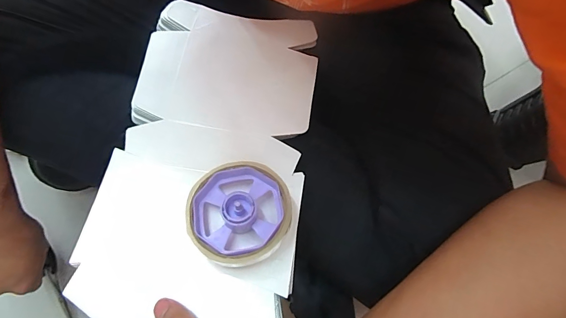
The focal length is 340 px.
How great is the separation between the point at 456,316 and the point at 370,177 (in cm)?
23.5

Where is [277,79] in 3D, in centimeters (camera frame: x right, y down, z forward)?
(-0.6, -8.6, 36.9)

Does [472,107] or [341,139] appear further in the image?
[341,139]

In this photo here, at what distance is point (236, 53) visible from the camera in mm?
375

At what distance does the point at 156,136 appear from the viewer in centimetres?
34.2

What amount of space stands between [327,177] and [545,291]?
0.277 metres

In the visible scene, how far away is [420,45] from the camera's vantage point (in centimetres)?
44.1

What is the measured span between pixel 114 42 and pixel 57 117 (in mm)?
96

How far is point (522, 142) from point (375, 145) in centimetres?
19.5

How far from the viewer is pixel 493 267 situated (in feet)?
0.676

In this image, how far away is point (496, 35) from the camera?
594 mm

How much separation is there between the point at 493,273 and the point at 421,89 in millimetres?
273

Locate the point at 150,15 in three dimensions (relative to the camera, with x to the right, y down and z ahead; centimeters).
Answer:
(-14.6, -15.7, 37.6)

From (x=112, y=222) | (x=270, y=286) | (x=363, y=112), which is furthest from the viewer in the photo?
(x=363, y=112)

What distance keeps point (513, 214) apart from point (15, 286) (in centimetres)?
48.4

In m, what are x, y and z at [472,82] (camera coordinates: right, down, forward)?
(0.216, -0.087, 0.392)

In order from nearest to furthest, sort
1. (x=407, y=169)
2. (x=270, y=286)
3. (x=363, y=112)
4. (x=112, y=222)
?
1. (x=270, y=286)
2. (x=112, y=222)
3. (x=407, y=169)
4. (x=363, y=112)

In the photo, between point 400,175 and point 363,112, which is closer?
point 400,175

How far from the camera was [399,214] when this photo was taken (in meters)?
0.381

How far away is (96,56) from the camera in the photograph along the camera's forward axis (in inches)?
13.94

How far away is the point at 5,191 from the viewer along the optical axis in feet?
1.090

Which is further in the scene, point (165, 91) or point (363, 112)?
point (363, 112)

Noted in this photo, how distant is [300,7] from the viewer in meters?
0.346
